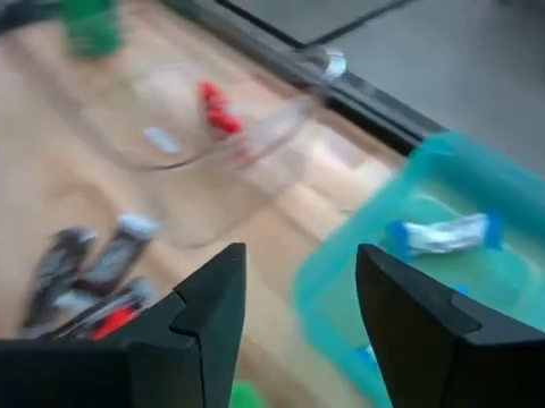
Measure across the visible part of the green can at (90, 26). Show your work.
True span ≈ 5.8 cm
Opposite edges: (65, 30), (120, 23)
Apparent span = sqrt((120 - 65)^2 + (30 - 23)^2) = 55 px
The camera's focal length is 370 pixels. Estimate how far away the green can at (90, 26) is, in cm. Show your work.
Depth = focal length * true span / apparent span = 370 * 5.8 / 55 = 39.0 cm
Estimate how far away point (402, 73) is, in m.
1.90
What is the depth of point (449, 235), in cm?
27.6
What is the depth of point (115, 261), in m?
0.27
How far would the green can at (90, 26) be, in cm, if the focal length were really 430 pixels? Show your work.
Depth = focal length * true span / apparent span = 430 * 5.8 / 55 = 45.3 cm
